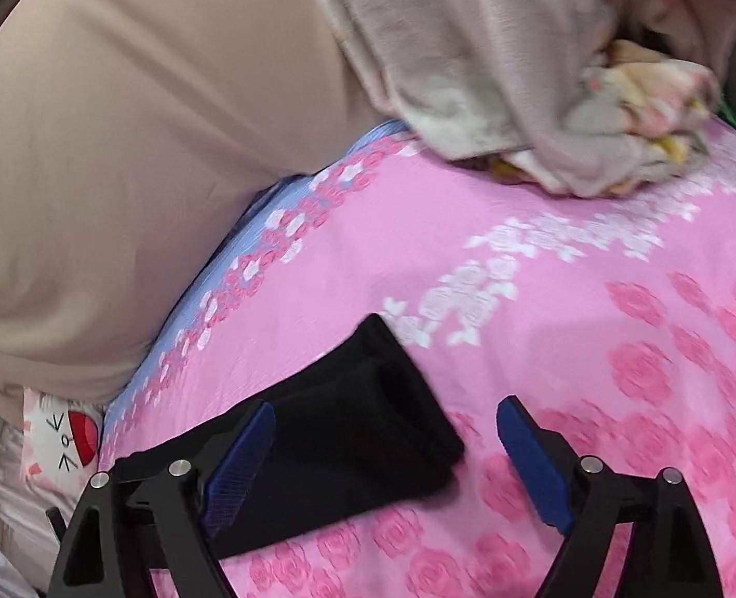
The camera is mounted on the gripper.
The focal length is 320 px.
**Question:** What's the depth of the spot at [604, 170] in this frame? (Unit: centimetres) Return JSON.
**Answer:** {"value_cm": 18.0}

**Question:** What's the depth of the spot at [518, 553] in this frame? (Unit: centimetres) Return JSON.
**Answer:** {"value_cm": 9.2}

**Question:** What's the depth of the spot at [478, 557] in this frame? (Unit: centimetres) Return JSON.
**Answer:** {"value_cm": 10.1}

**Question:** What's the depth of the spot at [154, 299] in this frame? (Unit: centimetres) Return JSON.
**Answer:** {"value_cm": 50.9}

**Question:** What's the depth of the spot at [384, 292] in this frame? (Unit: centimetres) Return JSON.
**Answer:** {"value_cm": 24.3}

